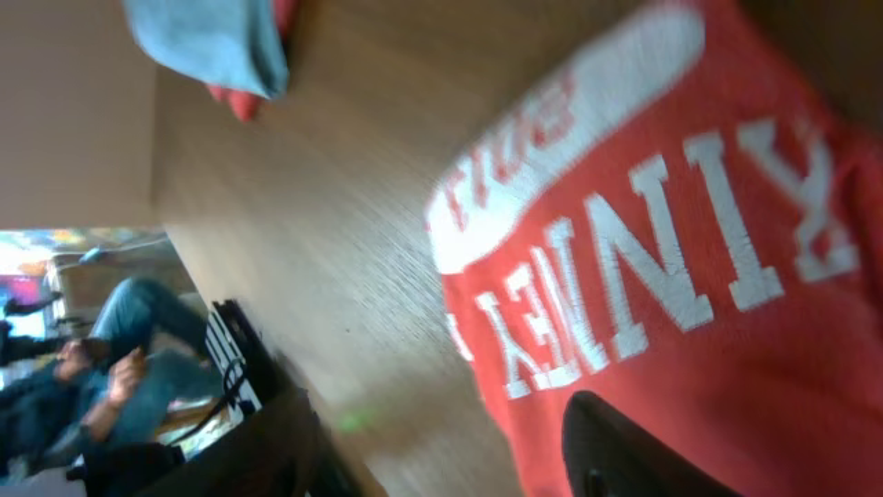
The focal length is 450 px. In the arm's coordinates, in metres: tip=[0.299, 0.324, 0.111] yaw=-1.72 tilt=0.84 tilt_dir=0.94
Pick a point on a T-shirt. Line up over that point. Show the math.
T-shirt: at (654, 218)
Spot straight below the gripper: (603, 339)
Error right in the image ≈ 0.014 m
Error up in the image ≈ 0.041 m
Image right, in the arm's axes = (cos(yaw), sin(yaw)) = (cos(-1.72), sin(-1.72)) = (-0.149, -0.989)
Image up, in the arm's axes = (-sin(yaw), cos(yaw)) = (0.989, -0.149)
Move = error right × image right + error up × image up = 0.014 × (-0.149, -0.989) + 0.041 × (0.989, -0.149) = (0.038, -0.020) m
Goal = tip + move = (0.299, 0.324) + (0.038, -0.020) = (0.337, 0.304) m
Length of the move = √(0.038² + (-0.020)²) = 0.043 m
Lined up already (within 0.02 m)? 0.043 ≥ 0.02, so no
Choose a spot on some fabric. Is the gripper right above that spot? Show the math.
Fabric: at (213, 40)
Spot straight below the gripper: (603, 339)
Error right in the image ≈ -0.321 m
Error up in the image ≈ 0.178 m
Image right, in the arm's axes = (cos(yaw), sin(yaw)) = (cos(-1.72), sin(-1.72)) = (-0.149, -0.989)
Image up, in the arm's axes = (-sin(yaw), cos(yaw)) = (0.989, -0.149)
Move = error right × image right + error up × image up = -0.321 × (-0.149, -0.989) + 0.178 × (0.989, -0.149) = (0.224, 0.291) m
Goal = tip + move = (0.299, 0.324) + (0.224, 0.291) = (0.523, 0.615) m
Length of the move = √(0.224² + 0.291²) = 0.367 m
Lined up (within 0.02 m)? 0.367 ≥ 0.02, so no
